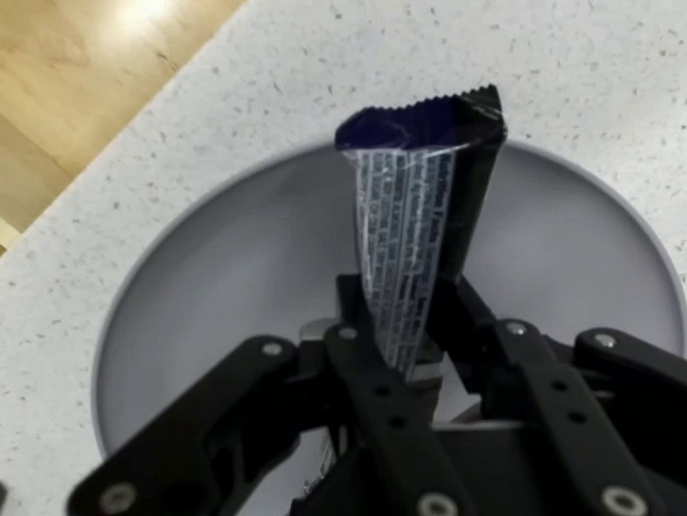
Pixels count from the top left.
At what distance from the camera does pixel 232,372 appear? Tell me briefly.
11.1 centimeters.
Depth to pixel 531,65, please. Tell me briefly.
Approximately 20.3 centimeters.
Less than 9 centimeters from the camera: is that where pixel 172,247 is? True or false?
false
